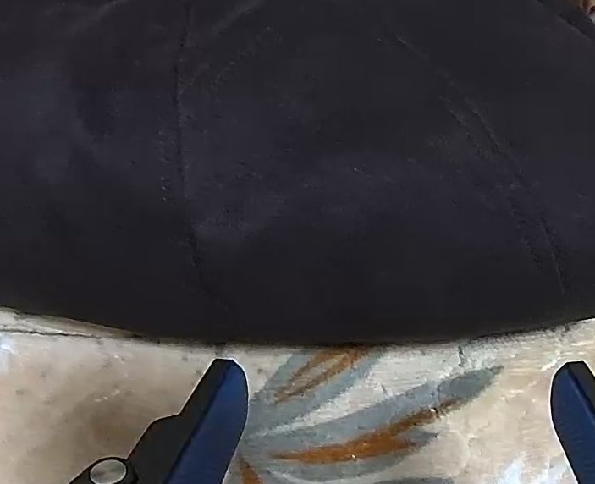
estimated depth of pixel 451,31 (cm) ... 17
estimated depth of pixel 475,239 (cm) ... 14
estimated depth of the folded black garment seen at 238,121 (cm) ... 15
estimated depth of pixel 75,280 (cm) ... 16
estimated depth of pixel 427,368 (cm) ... 19
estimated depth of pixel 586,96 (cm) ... 16
